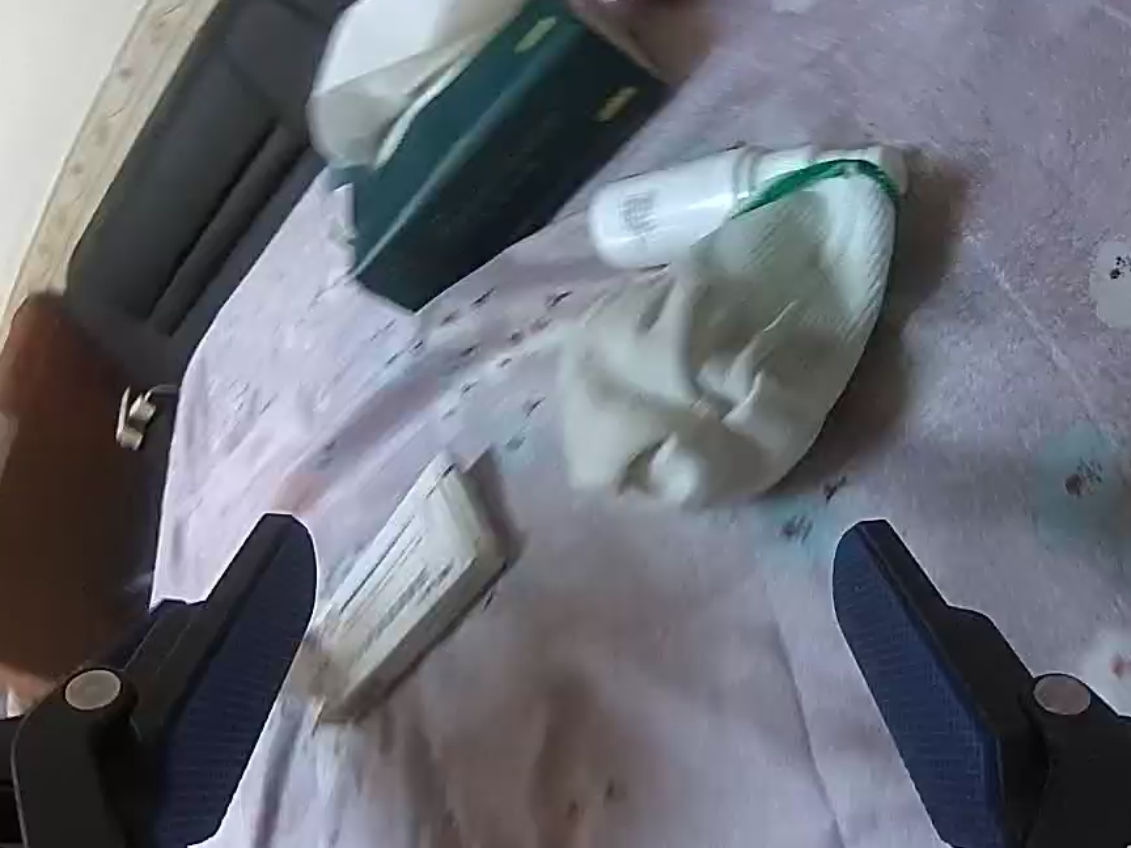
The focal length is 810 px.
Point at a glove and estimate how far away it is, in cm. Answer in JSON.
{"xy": [729, 348], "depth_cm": 16.7}
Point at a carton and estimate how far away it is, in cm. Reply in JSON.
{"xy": [415, 584], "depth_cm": 26.4}
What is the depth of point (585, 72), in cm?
28.3
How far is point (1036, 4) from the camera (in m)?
0.184
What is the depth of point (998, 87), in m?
0.186
